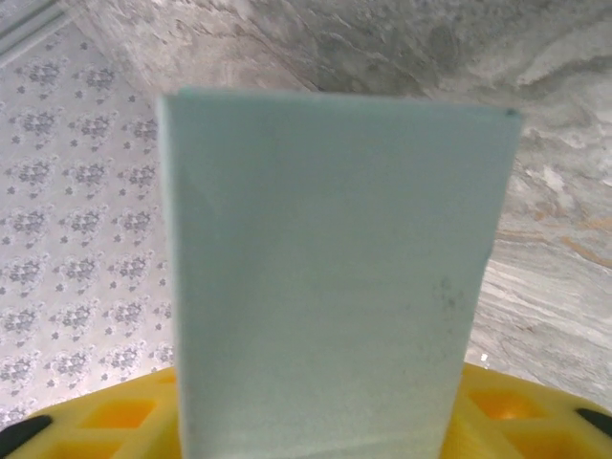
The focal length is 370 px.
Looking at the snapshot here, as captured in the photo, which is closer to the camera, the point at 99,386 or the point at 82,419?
the point at 82,419

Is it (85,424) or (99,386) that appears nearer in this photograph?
(85,424)

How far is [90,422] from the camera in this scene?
0.063 metres

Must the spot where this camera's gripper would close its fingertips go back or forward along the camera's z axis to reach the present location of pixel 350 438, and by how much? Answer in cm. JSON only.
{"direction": "back", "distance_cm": 3.3}

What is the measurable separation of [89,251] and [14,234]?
4.68 inches

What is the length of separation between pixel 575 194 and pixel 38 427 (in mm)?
139

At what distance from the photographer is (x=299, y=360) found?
0.055 meters

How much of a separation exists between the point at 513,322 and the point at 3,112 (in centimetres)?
79.6

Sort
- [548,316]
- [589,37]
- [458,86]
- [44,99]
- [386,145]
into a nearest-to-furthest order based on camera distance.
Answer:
[386,145], [589,37], [458,86], [548,316], [44,99]

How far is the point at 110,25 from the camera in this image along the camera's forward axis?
0.418 m

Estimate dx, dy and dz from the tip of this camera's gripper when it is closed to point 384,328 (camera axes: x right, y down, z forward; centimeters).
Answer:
(1.0, -2.1, -3.9)

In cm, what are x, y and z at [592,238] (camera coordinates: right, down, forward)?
(9.0, 0.3, 11.7)

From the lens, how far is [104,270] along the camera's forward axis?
0.680 m

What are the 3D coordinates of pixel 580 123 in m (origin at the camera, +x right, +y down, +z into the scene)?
(0.069, -0.027, 0.093)

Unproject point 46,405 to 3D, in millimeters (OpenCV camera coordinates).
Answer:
(-464, 313, 657)

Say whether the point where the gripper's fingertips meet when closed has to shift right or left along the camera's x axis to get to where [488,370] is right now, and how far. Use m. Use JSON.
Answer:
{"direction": "right", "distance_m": 0.037}

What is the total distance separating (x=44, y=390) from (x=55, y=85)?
53.9 cm

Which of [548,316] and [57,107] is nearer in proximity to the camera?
[548,316]

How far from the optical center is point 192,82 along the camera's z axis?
0.336 metres

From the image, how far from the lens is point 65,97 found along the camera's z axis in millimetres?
653

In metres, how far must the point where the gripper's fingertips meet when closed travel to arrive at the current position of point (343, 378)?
0.039

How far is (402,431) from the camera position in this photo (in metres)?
0.061

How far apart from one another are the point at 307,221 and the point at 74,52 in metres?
0.798

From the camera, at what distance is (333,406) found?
0.189 ft

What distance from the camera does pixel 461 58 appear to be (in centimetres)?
10.5

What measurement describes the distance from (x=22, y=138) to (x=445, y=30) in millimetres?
757

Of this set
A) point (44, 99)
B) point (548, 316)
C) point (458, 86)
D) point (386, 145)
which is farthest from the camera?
point (44, 99)
